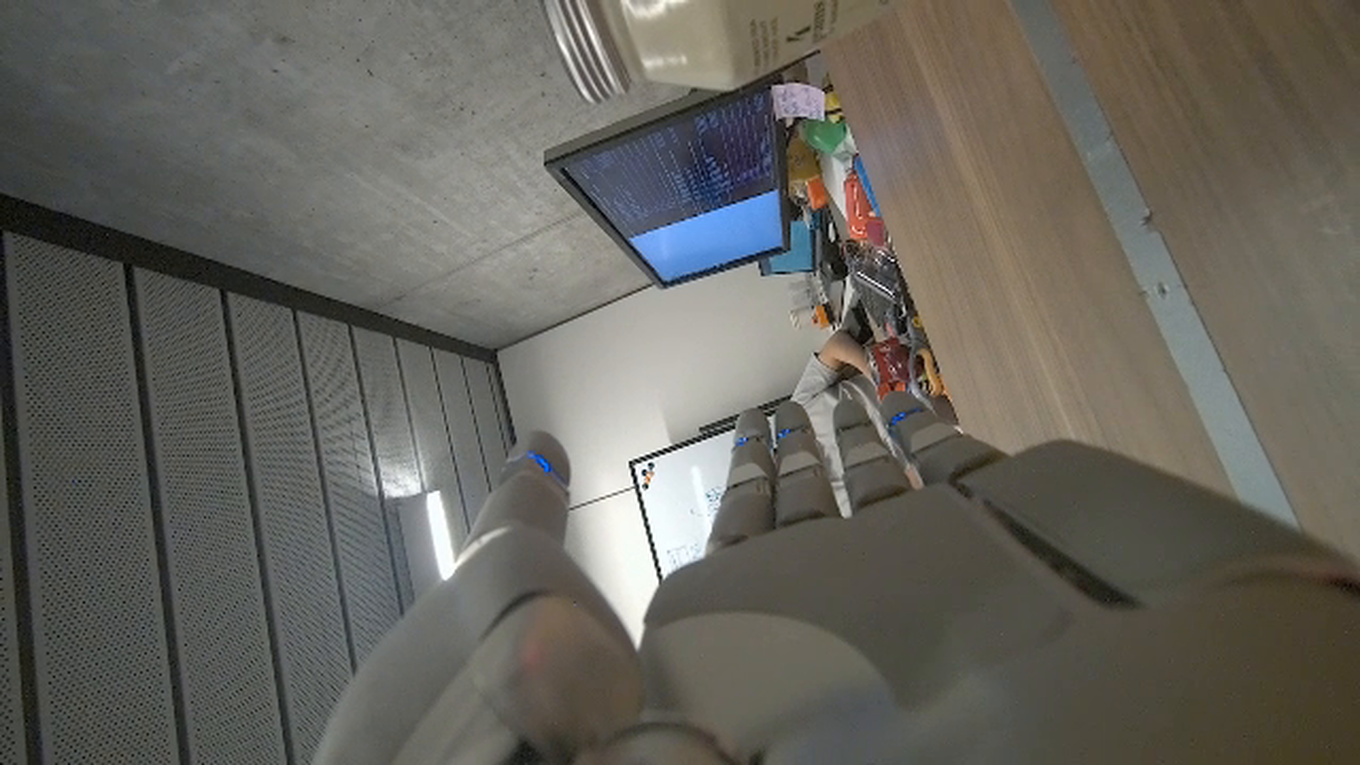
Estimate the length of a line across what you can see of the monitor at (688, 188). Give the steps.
Actual size ≈ 36.7 cm
Edges: (594, 217), (783, 159)
Apparent size = sqrt((783 - 594)^2 + (217 - 159)^2) = 198 px
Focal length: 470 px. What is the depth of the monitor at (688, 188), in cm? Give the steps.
Depth = focal length * actual size / apparent size = 470 * 36.7 / 198 = 87.1 cm
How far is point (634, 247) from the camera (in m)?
1.08
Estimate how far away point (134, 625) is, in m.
1.00
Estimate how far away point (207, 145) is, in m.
1.06
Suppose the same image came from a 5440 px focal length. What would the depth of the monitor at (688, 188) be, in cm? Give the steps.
Depth = focal length * actual size / apparent size = 5440 * 36.7 / 198 = 1008.3 cm
